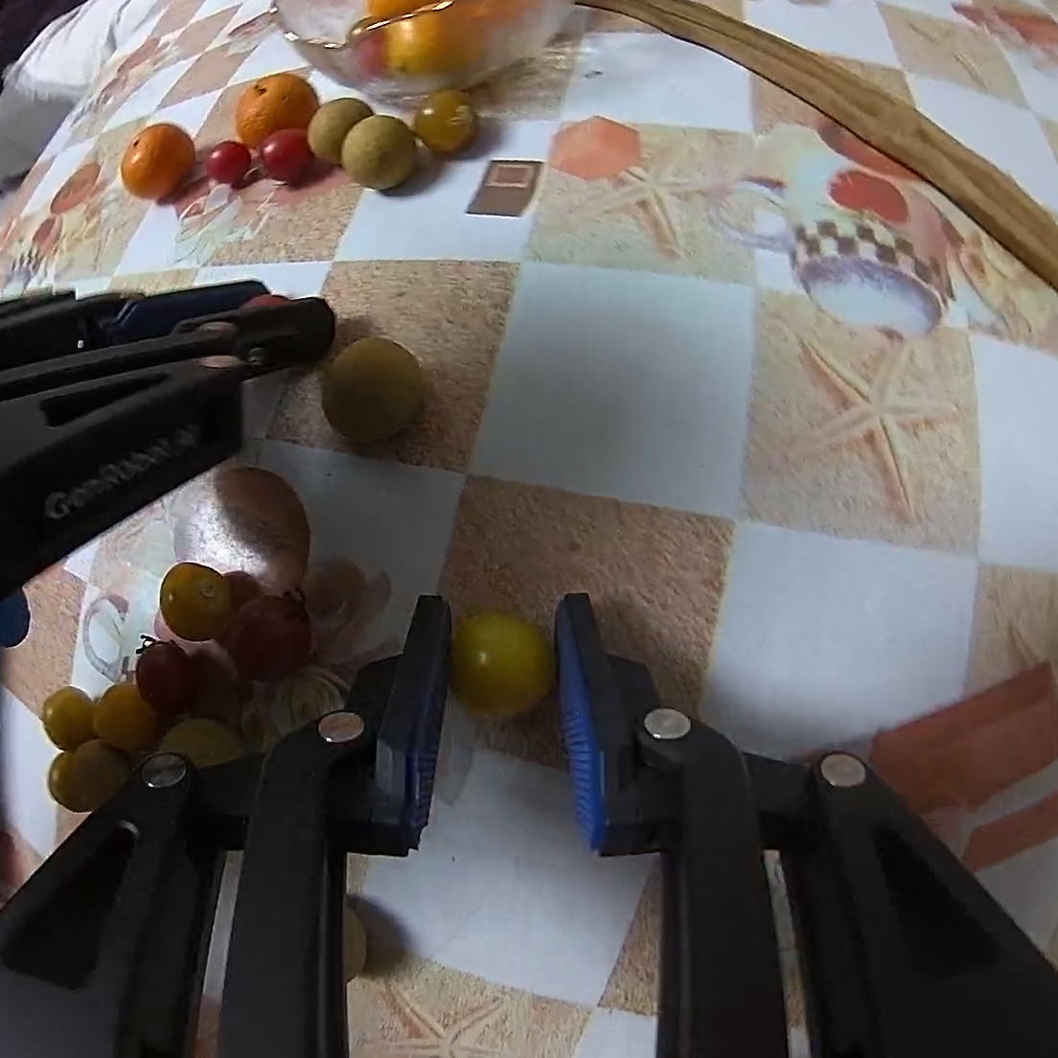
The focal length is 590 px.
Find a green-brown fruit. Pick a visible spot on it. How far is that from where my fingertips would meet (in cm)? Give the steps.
Where the fingertips would meet: pixel (504, 628), depth ≈ 12.9 cm
Green-brown fruit: pixel (372, 385), depth ≈ 13.9 cm
Forward = object depth − fingertip depth = 13.9 − 12.9 = 1.0 cm
Right of the fingertips ≈ -3.2 cm
Down from the fingertips ≈ -5.6 cm
Straight-line distance = √(forward² + right² + down²) = √(1.0² + (-3.2)² + (-5.6)²) = 6.5 cm
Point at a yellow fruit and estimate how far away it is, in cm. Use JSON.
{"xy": [500, 657], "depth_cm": 11.1}
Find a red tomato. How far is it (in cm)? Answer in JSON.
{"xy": [287, 155], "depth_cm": 18.9}
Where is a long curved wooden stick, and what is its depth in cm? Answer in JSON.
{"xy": [788, 60], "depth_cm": 15.5}
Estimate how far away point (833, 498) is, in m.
0.123
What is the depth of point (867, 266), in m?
0.136
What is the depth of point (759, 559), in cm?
12.4
